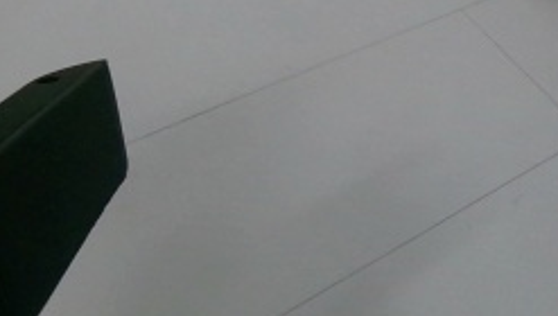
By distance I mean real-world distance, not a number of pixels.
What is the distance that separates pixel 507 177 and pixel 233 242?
0.385ft

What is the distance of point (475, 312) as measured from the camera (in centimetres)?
17.6

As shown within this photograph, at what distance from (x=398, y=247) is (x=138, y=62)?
0.147m

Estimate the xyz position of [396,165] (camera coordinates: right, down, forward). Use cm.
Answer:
(5.1, 0.3, 20.7)

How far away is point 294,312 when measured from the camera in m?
0.178

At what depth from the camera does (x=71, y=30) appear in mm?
249

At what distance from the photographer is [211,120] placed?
22.1 centimetres

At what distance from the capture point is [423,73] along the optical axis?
0.761ft

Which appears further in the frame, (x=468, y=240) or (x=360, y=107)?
(x=360, y=107)

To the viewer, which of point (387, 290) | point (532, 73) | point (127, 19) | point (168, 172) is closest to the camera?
point (387, 290)

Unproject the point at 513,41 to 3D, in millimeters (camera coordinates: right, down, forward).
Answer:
(123, -61, 242)

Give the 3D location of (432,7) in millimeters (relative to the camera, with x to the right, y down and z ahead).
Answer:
(84, -82, 255)

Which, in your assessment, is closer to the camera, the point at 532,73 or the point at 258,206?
the point at 258,206

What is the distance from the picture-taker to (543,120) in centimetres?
21.6

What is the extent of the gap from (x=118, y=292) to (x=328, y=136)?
10.2cm

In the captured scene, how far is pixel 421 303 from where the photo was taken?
0.585ft

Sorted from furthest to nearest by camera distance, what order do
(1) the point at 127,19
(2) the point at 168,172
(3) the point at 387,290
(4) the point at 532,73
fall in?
(1) the point at 127,19
(4) the point at 532,73
(2) the point at 168,172
(3) the point at 387,290

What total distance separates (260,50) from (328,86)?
40 millimetres

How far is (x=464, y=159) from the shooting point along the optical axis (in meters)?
0.208

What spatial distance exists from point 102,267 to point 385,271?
10.4 centimetres

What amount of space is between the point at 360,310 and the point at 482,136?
0.314ft

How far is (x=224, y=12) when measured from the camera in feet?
0.839
